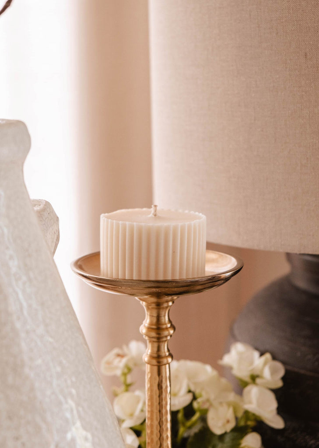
the point at (179, 8) observed depth: 667mm
the point at (244, 101) observed depth: 643mm
the point at (187, 50) observed depth: 667mm
the white ribbed pillar candle observed depth: 531mm
the white flower cluster at (257, 380) observed depth: 747mm
